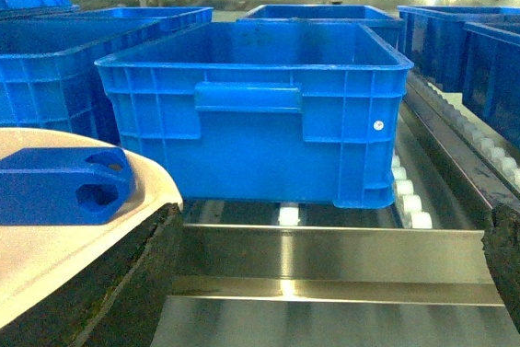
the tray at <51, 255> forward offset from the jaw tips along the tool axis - 9 centimetres
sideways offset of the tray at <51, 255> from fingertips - Left by 17 centimetres
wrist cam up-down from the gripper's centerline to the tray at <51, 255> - Down by 12 centimetres
